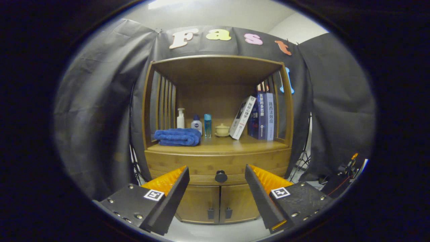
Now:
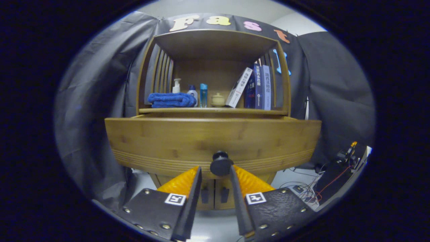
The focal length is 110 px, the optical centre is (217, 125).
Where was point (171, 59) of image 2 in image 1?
[172, 84]
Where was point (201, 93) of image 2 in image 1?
[205, 123]
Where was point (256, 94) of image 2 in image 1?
[259, 125]
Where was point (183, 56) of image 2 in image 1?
[185, 82]
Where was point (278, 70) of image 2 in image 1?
[281, 89]
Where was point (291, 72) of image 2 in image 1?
[294, 90]
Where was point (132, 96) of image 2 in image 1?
[138, 123]
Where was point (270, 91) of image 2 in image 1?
[273, 122]
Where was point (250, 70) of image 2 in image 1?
[254, 99]
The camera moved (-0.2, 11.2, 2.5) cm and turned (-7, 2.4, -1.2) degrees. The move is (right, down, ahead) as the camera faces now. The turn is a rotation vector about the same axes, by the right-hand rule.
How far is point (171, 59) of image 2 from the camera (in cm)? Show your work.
In image 1: (172, 84)
Lens distortion: too large to triangulate
Depth ≈ 52.4 cm
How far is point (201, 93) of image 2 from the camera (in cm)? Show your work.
In image 1: (205, 123)
Lens distortion: too large to triangulate
Depth ≈ 57.1 cm
